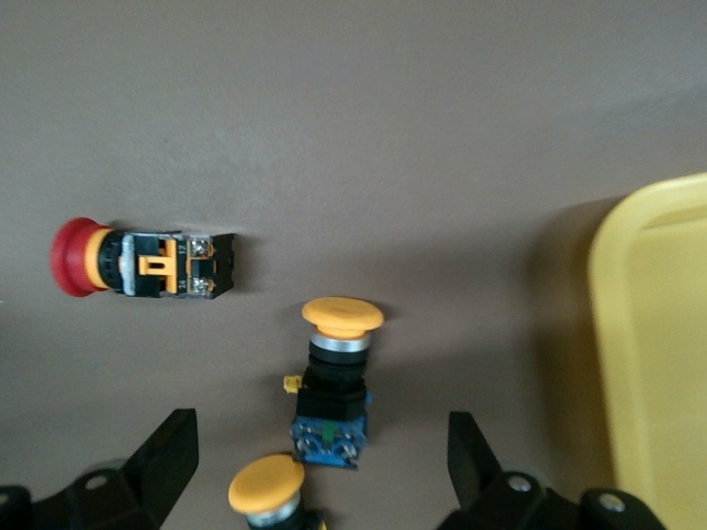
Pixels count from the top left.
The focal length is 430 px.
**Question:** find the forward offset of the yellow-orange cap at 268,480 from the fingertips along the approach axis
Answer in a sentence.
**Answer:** The approach-axis offset between the TCP and the yellow-orange cap at 268,480 is 37 millimeters.

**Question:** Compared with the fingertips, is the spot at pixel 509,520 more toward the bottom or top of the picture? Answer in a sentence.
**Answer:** The spot at pixel 509,520 is closer to the bottom edge than the fingertips.

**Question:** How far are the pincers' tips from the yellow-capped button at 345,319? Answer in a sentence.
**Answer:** The yellow-capped button at 345,319 sits 46 millimeters from the gripper's fingertips.

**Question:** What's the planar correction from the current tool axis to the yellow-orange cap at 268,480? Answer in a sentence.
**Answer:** To center the yellow-orange cap at 268,480 on the tool axis, the gripper moves 31 millimeters to the left and 48 millimeters down.

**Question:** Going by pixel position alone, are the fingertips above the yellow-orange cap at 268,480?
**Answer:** Yes.

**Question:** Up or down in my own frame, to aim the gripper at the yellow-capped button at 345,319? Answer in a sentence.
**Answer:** In the gripper frame, the vertical direction toward the yellow-capped button at 345,319 is up.

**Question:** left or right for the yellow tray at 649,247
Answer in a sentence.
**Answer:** From the hand's current position, the yellow tray is to the right.

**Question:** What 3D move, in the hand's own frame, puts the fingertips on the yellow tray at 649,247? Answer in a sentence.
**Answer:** In the end effector's own frame, reaching the yellow tray at 649,247 takes a move of 156 millimeters to the right, 63 millimeters up and 51 millimeters forward.

